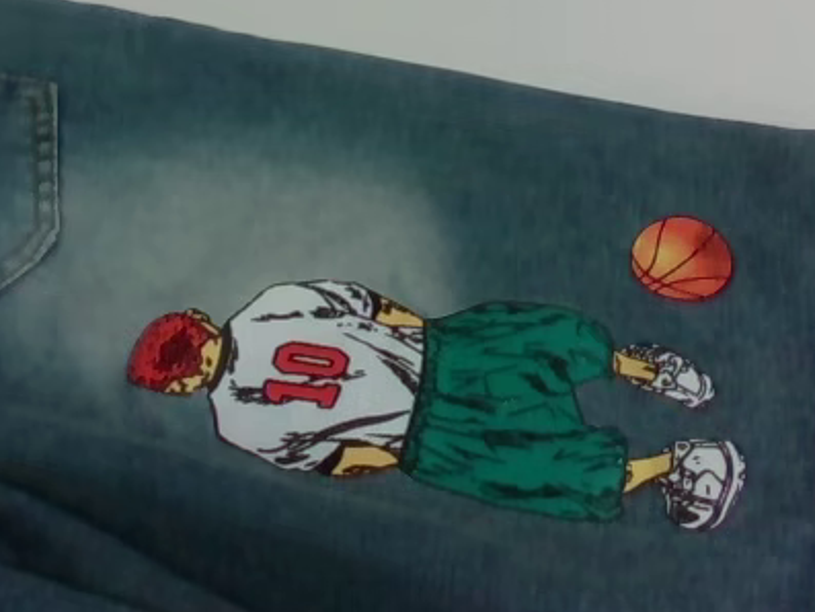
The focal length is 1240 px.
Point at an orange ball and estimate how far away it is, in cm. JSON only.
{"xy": [682, 263], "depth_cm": 34.8}
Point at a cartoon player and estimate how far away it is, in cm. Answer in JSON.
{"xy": [327, 378], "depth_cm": 34.2}
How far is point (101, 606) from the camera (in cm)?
28.5
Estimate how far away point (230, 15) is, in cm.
43.9
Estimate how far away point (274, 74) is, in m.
0.410
